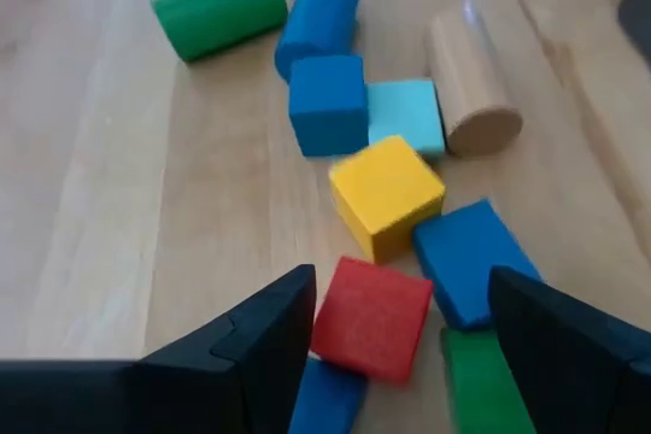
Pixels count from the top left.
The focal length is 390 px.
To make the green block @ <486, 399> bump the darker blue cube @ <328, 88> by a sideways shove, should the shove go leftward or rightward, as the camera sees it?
Leftward

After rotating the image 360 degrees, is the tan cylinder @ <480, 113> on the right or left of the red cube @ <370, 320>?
Right

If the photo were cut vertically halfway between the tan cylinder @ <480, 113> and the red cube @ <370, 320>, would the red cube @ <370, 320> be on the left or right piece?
Left

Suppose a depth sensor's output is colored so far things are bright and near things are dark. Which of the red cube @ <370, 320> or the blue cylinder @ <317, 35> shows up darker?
The red cube

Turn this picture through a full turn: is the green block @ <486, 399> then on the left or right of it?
Right

